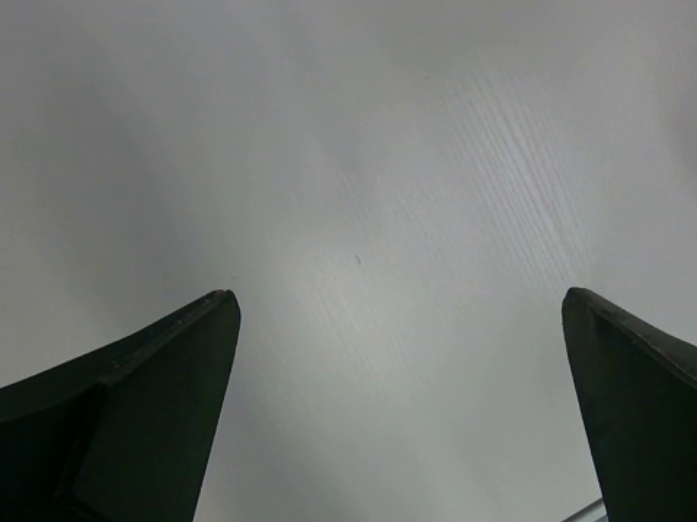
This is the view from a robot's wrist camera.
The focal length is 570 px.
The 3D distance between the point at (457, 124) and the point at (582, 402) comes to 29 cm.
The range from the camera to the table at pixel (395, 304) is 41 cm.
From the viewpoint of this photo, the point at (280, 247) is 39 cm away.
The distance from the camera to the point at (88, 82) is 36 cm.
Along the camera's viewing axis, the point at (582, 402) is 13 cm out.
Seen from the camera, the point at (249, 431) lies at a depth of 41 cm.
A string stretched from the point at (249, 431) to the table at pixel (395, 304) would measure 13 cm.
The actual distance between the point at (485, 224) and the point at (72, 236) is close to 28 cm.
